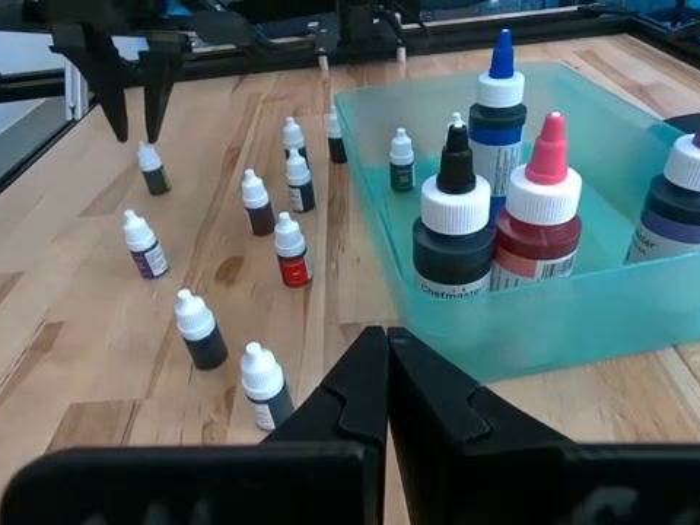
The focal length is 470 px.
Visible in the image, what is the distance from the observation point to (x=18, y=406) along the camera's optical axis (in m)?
0.242

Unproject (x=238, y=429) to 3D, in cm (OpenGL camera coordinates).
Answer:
(-5.2, -7.8, -22.0)

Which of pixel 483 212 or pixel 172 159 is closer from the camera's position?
pixel 483 212

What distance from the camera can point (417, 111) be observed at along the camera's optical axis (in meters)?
0.391

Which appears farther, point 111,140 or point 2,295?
point 111,140

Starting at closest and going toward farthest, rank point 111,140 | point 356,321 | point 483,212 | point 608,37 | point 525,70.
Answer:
point 483,212
point 356,321
point 525,70
point 111,140
point 608,37

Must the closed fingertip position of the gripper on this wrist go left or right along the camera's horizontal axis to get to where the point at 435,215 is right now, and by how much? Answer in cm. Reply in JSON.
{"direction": "right", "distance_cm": 2.5}

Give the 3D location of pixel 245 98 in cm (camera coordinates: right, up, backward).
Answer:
(-12.9, 20.2, -58.5)

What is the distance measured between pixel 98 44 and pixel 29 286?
7.23 inches

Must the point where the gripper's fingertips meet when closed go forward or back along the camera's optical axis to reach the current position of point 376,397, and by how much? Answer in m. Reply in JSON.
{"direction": "back", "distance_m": 0.038}

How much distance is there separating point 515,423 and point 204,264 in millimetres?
289

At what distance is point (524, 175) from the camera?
19.6 cm

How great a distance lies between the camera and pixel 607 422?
0.207 meters

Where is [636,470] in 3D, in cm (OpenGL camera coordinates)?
(2.2, -1.6, -3.6)

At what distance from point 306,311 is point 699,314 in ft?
0.638

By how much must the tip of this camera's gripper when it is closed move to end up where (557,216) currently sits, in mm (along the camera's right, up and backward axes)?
(72, 37, -78)

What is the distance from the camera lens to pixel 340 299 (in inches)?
11.19

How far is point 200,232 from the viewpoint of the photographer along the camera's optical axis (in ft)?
1.174

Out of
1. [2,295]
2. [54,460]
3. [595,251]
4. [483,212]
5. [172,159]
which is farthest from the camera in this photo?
[172,159]

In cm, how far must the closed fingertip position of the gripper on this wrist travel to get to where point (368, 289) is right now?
18.0

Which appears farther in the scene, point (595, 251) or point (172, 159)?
point (172, 159)

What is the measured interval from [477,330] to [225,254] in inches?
7.76

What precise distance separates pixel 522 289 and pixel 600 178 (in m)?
0.207

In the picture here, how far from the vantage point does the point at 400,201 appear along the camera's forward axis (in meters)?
0.363

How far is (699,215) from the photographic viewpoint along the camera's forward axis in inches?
7.78

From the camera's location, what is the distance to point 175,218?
1.237 feet

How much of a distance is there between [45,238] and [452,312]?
0.339 meters
